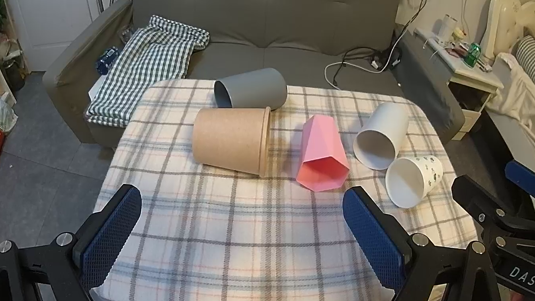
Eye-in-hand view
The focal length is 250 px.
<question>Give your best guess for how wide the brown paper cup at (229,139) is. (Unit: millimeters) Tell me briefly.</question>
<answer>The brown paper cup at (229,139) is roughly 87 mm across.</answer>
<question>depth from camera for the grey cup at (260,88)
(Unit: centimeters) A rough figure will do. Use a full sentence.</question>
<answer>The z-distance from the camera to the grey cup at (260,88) is 36 cm.</answer>
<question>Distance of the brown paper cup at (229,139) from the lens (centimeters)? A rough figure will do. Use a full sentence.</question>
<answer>From where the picture was taken, the brown paper cup at (229,139) is about 27 cm away.</answer>
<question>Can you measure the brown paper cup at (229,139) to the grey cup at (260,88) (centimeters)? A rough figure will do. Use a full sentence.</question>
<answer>In the real scene, the brown paper cup at (229,139) and the grey cup at (260,88) are separated by 12 cm, point to point.</answer>
